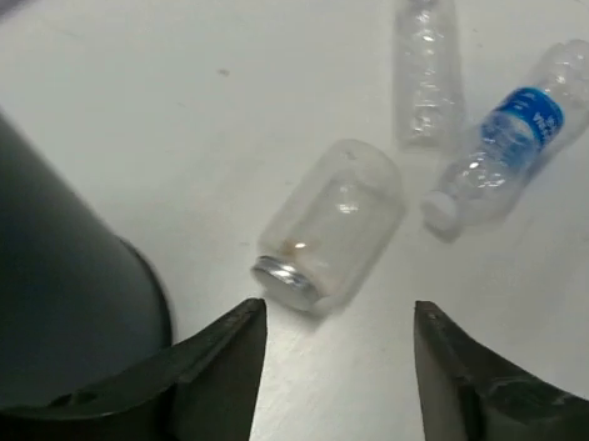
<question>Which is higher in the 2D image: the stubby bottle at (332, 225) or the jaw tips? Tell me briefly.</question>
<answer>In the 2D image, the stubby bottle at (332, 225) appears higher than the jaw tips.</answer>
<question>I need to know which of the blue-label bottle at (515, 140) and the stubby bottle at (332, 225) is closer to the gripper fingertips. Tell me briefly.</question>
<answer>Should be the stubby bottle.</answer>
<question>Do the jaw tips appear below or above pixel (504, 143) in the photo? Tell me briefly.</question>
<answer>The jaw tips appear below pixel (504, 143) in the photo.</answer>
